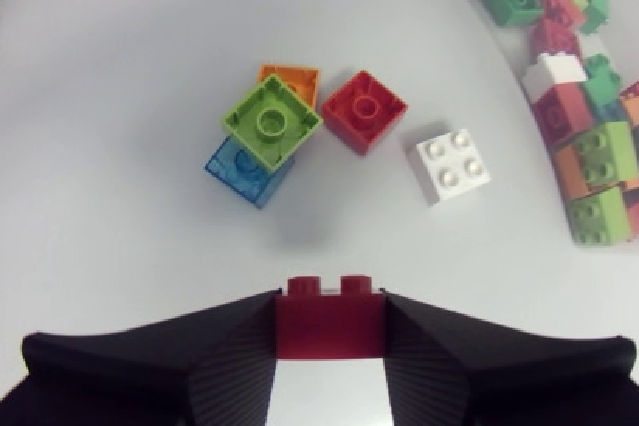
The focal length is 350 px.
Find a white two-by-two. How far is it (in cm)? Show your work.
Pixel: (450, 166)
Edge pixels: (435, 136), (461, 192)
Size in pixels = √((461 - 435)² + (192 - 136)²) = 62 px
True size ≈ 3.1 cm
Depth = focal length · true size / size in pixels = 350 · 3.1 / 62 = 17.5 cm
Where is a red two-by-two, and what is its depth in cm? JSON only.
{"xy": [365, 109], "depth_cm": 18.1}
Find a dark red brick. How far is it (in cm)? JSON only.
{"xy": [329, 322], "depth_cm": 9.6}
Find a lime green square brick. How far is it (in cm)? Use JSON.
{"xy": [272, 121], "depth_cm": 15.7}
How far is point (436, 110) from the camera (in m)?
0.198
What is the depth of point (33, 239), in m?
0.170
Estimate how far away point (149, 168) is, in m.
0.183
